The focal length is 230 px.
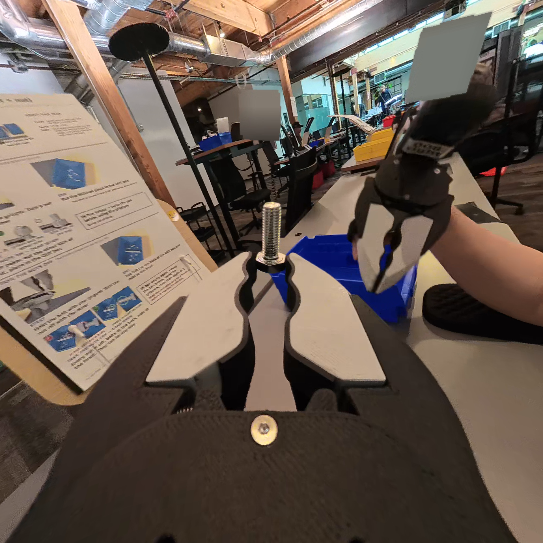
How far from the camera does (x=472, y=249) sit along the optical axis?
32.4cm

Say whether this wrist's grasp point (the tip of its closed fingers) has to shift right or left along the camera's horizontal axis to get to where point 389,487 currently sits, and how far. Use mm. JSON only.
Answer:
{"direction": "right", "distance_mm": 22}

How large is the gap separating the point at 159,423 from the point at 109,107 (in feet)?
11.067

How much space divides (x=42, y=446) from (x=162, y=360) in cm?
202.8

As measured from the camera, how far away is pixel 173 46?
3384 millimetres

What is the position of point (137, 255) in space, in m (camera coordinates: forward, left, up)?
(0.417, 0.244, 0.029)

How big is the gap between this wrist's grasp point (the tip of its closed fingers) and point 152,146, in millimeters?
5840

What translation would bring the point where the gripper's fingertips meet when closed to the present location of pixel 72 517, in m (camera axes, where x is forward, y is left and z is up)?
(-0.105, 0.034, -0.051)

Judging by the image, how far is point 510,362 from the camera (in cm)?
33.0

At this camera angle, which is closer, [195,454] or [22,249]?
[195,454]

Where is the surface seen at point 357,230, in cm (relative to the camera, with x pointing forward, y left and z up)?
(24.5, -9.2, 4.4)

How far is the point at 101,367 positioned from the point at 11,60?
428.9 centimetres

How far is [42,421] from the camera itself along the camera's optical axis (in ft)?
4.834

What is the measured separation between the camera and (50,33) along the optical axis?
214.4cm

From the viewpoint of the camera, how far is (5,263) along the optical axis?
0.302m

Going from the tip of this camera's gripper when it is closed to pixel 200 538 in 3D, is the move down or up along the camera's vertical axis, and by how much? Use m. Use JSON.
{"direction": "down", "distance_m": 0.052}

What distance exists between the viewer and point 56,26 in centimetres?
227.6

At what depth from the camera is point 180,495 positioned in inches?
1.63

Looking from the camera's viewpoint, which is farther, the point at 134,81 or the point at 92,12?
the point at 134,81

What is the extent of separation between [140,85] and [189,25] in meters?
1.429

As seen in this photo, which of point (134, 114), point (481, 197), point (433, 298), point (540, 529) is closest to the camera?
point (540, 529)

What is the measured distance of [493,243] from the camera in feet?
1.058

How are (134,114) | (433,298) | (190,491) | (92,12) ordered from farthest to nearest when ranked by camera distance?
(134,114), (92,12), (433,298), (190,491)

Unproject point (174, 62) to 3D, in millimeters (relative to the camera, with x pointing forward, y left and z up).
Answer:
(4577, 1958, 4208)

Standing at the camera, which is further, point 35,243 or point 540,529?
point 35,243

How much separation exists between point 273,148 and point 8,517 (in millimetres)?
5498

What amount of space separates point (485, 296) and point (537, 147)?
4.460 metres
